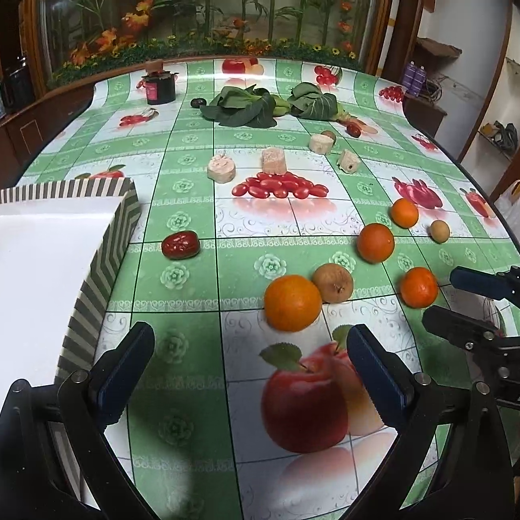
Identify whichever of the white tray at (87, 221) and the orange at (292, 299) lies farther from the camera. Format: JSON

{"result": "white tray"}

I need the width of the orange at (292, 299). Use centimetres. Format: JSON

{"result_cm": 3}

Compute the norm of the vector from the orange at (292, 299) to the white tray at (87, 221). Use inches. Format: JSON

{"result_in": 7}

